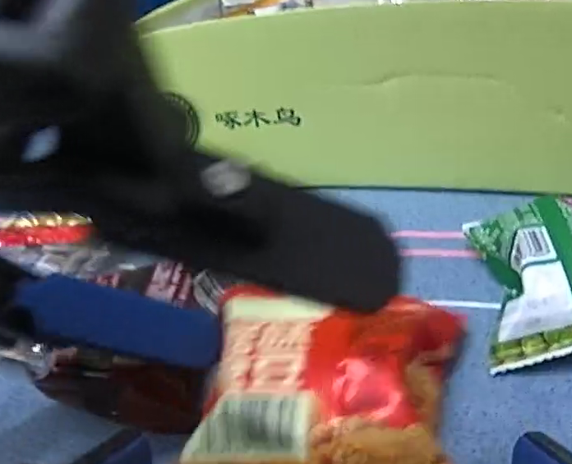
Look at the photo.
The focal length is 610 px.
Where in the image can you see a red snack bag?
<324, 426>

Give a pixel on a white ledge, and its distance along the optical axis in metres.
I can't see the white ledge here.

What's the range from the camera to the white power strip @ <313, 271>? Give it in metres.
I can't tell, because I don't see any white power strip.

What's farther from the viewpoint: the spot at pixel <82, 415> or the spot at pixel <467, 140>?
The spot at pixel <467, 140> is the farther one.

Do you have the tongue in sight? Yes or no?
no

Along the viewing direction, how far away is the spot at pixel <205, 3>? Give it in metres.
Its depth is about 0.422m.

